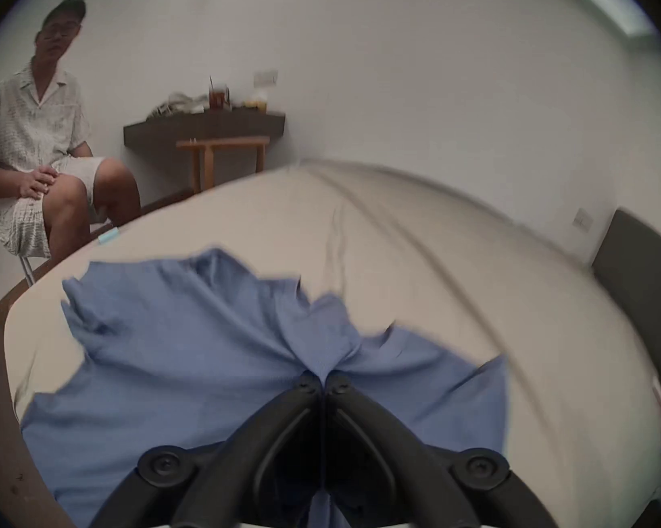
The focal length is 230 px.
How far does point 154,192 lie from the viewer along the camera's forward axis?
4.533 feet

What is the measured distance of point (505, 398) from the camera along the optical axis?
0.168m

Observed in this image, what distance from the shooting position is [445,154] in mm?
1057

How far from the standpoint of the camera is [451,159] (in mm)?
1058

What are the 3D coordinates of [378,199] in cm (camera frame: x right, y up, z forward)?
(15.2, 20.4, 70.3)

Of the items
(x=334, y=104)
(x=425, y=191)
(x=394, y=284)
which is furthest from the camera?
(x=334, y=104)

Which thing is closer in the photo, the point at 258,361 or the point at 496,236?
the point at 258,361

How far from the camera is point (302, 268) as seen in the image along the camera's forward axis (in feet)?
1.109

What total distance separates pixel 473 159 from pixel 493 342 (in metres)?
1.148

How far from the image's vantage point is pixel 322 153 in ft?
4.232

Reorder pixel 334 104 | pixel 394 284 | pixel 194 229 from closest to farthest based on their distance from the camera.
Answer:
pixel 394 284
pixel 194 229
pixel 334 104

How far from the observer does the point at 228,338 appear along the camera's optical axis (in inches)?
7.29

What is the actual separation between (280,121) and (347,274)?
1227 millimetres

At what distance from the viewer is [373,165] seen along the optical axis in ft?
4.032

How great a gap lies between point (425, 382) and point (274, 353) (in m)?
0.142

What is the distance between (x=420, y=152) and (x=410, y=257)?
972 millimetres

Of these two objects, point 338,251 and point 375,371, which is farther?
point 338,251

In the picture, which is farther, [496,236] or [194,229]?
[496,236]

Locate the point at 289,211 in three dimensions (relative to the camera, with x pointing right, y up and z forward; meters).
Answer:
(-0.093, 0.122, 0.515)

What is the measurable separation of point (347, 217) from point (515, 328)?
41.8 cm

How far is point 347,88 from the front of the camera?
3.434 feet

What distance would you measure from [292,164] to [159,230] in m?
1.169

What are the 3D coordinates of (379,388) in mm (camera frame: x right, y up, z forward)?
(43, -107, 175)
